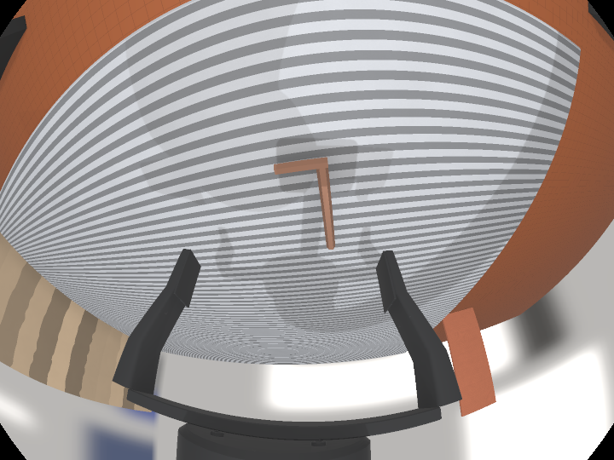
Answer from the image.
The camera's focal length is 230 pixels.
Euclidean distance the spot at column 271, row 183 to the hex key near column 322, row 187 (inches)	1.3
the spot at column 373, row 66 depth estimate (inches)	3.6
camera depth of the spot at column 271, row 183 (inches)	5.8
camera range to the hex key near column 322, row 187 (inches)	5.6
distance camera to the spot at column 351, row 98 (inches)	4.1
